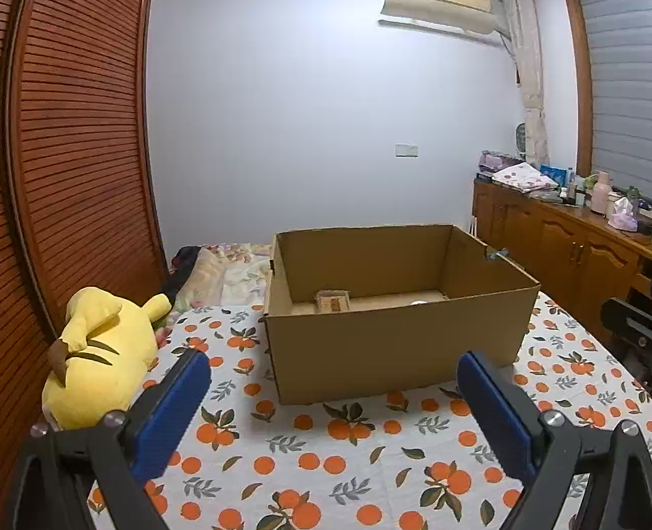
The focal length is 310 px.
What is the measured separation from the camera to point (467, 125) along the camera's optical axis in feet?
6.74

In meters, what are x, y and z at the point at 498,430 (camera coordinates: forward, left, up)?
(0.071, -0.050, -0.049)

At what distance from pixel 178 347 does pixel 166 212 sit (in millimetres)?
2051

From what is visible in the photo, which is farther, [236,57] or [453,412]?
[236,57]

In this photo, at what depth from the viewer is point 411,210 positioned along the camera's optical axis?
2.31 meters

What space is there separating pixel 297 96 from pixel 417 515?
7.227 ft

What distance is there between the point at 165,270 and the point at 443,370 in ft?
4.27

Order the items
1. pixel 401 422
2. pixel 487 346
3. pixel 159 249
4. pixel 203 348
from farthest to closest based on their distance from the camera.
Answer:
pixel 159 249 > pixel 203 348 > pixel 487 346 > pixel 401 422

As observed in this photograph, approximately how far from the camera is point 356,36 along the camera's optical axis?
174.2 centimetres

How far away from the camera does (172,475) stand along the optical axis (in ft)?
0.73

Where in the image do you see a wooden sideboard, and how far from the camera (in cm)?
[565, 242], 130.4 cm

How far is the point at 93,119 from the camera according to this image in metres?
0.69

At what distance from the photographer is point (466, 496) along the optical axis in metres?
0.20

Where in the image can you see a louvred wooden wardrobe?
(59,155)

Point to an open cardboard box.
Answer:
(398, 333)

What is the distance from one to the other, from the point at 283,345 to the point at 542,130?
234.3 centimetres

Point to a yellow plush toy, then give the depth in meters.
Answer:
[100, 353], 0.458 meters

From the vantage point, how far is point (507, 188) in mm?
1763

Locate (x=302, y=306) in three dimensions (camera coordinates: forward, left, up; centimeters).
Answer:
(51.2, 3.9, -6.8)

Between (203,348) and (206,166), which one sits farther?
(206,166)

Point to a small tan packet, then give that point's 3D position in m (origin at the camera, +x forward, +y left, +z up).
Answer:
(332, 301), at (0.487, -0.009, -0.058)

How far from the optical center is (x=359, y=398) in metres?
0.33
